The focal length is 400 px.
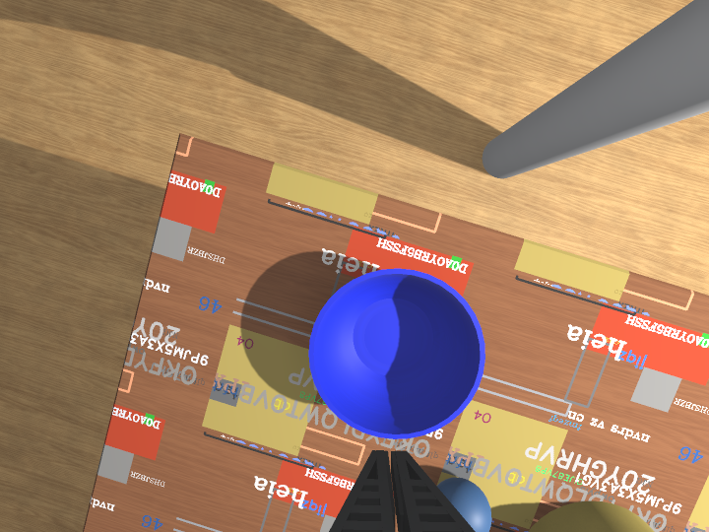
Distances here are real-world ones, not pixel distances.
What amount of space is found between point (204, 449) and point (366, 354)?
5.45 inches

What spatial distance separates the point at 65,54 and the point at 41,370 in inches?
29.01

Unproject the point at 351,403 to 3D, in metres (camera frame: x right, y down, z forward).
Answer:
(-0.002, 0.086, 0.248)

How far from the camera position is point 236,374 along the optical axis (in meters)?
0.28

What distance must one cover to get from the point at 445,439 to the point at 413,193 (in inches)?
26.20

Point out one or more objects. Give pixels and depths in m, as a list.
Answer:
- ball (468,501): 0.247 m
- bowl (397,354): 0.267 m

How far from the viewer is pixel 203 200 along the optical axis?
0.27 meters

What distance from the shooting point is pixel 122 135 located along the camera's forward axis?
0.89 metres

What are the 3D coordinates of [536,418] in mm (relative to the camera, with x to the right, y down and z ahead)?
(125, 104, 272)

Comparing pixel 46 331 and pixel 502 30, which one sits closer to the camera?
pixel 502 30

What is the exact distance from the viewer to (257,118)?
87.4 centimetres

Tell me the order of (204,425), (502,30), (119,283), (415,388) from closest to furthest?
(415,388) < (204,425) < (502,30) < (119,283)

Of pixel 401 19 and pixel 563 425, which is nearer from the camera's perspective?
pixel 563 425

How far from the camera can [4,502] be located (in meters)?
1.00

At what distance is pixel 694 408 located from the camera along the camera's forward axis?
266mm

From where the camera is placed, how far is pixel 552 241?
2.866 feet

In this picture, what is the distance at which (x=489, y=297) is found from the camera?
264mm

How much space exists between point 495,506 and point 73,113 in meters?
1.08
